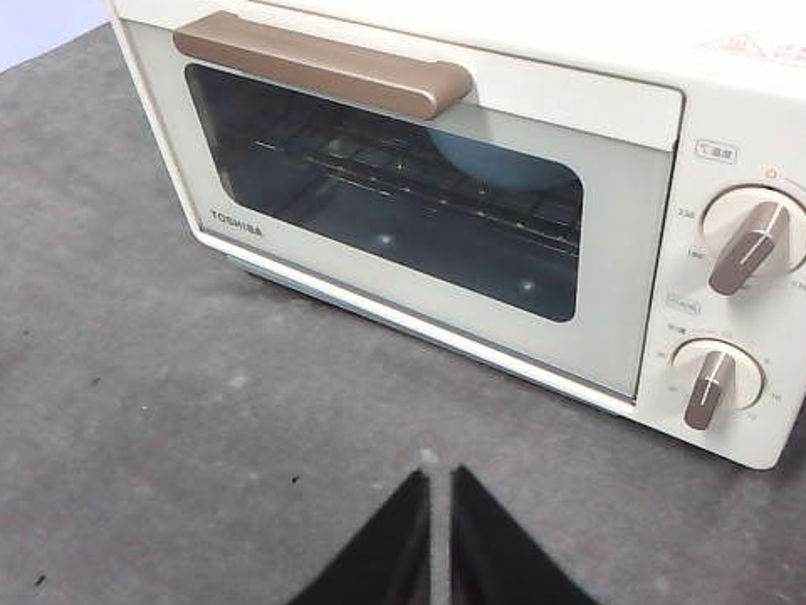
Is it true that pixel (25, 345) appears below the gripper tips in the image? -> No.
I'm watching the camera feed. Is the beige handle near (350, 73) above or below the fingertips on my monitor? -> Above.
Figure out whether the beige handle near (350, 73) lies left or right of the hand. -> Left.
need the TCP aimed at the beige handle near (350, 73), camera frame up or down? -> Up.
